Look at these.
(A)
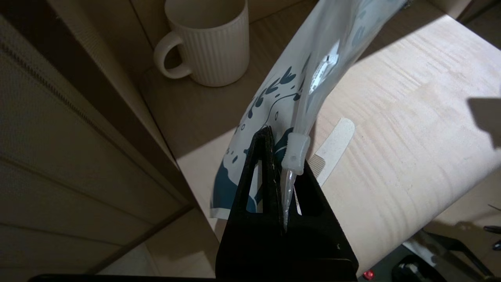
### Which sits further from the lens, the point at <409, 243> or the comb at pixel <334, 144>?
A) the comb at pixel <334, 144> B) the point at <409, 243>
B)

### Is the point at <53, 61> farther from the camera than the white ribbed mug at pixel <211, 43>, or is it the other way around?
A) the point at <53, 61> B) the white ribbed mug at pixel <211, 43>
B)

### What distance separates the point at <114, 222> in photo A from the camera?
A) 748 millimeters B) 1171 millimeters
A)

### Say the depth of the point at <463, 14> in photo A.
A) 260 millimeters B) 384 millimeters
B)

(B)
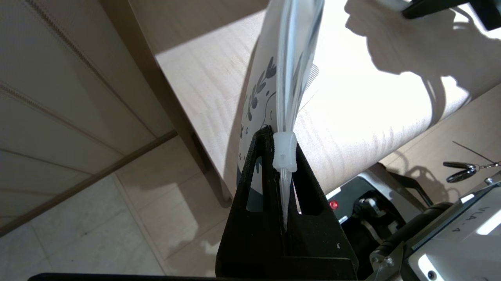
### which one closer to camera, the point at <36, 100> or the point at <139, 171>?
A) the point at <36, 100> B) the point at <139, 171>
A)

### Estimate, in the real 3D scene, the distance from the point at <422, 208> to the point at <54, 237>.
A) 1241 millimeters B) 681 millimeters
A)

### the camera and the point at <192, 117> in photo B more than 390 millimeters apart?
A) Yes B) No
B)

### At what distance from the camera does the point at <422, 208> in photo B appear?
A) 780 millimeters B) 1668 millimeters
A)

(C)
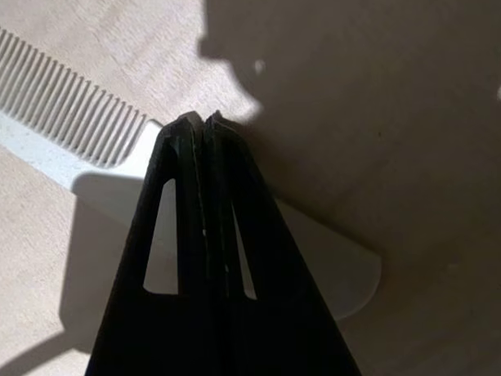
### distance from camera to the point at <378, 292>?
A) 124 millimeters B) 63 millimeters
A)

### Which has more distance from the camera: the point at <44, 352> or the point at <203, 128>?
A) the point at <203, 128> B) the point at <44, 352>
B)

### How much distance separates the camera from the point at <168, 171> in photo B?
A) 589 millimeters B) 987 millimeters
B)

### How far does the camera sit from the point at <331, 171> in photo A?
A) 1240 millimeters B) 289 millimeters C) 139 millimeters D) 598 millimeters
B)

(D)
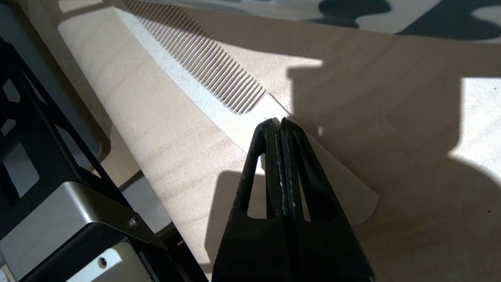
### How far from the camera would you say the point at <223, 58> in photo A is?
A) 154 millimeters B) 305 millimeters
B)

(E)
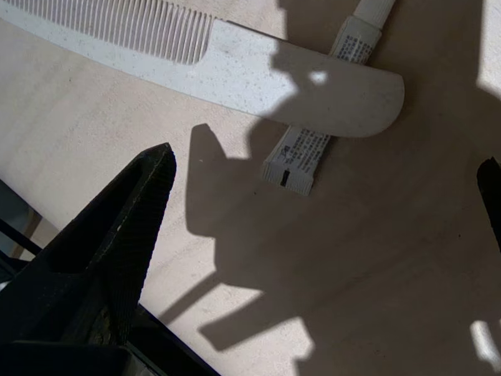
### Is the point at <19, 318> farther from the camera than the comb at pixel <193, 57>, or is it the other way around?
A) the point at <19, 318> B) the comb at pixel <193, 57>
B)

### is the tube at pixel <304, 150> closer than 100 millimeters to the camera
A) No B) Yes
A)

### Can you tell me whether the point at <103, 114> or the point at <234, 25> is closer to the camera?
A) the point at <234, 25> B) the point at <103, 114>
A)

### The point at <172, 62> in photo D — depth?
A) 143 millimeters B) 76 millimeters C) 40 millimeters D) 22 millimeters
A)

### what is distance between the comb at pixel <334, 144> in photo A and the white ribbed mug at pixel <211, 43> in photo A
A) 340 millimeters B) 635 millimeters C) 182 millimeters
C)

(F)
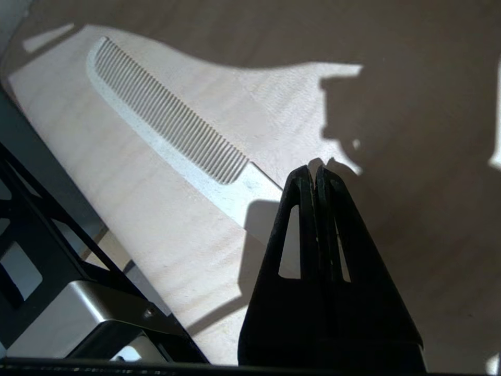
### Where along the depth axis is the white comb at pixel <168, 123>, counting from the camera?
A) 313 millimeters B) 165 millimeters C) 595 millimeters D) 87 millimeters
B)

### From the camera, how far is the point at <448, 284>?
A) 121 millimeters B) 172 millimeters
A)

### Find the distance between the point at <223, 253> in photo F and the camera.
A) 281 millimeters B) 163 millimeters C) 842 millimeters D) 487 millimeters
B)

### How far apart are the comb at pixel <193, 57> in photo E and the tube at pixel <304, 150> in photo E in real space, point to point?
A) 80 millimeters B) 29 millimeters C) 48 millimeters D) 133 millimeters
C)

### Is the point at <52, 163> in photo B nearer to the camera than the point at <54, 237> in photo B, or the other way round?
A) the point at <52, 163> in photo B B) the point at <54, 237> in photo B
A)

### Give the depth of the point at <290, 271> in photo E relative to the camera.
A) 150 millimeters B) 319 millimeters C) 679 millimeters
A)

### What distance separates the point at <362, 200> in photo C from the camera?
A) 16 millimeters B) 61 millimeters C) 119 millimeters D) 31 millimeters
C)

